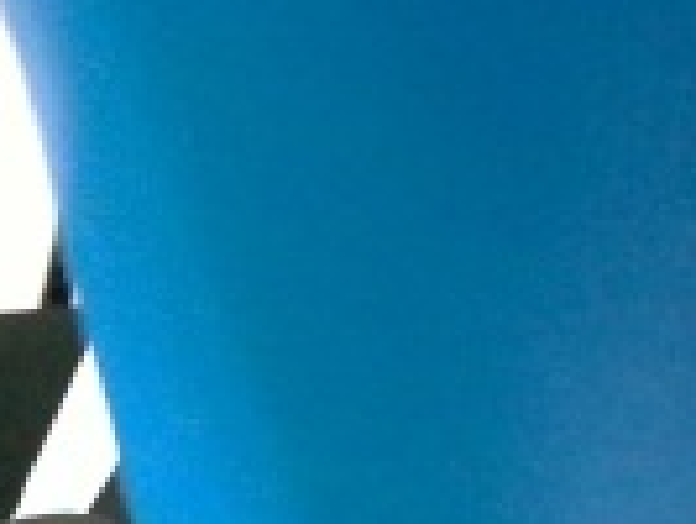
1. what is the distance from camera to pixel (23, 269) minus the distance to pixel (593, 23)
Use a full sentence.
Behind pixel (593, 23), at a greater camera distance, sits pixel (23, 269), by 1150 millimetres.
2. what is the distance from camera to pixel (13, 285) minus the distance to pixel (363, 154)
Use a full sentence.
Behind pixel (363, 154), at a greater camera distance, sits pixel (13, 285), by 1127 millimetres.
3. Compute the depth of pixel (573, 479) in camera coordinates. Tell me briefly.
Judging by eye, pixel (573, 479) is 51 millimetres from the camera.
